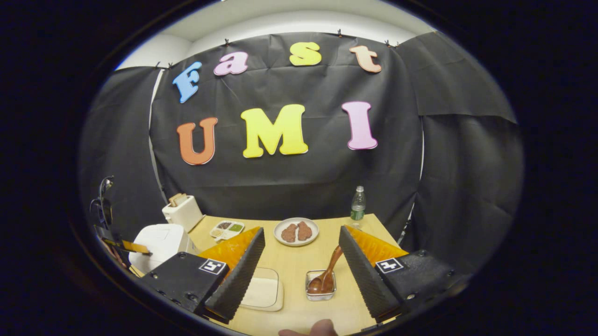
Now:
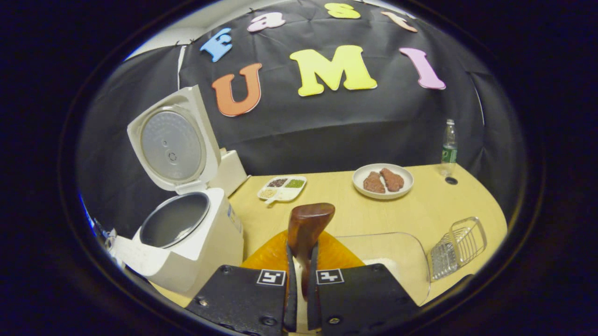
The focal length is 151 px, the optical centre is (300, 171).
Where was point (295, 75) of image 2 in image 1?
[242, 136]
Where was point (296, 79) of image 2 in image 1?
[242, 140]
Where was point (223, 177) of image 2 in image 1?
[183, 216]
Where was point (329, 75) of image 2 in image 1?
[269, 139]
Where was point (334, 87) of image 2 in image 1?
[271, 152]
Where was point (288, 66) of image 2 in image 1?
[238, 125]
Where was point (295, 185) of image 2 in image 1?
[235, 229]
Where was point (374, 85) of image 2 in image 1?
[306, 150]
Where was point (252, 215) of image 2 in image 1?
[207, 249]
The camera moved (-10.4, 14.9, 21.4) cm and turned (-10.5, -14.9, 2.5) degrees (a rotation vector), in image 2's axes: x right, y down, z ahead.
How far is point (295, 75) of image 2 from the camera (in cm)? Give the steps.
In image 1: (242, 136)
Lens distortion: too large to triangulate
Depth ≈ 56.2 cm
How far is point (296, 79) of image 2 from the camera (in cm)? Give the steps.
In image 1: (242, 140)
Lens distortion: too large to triangulate
Depth ≈ 56.8 cm
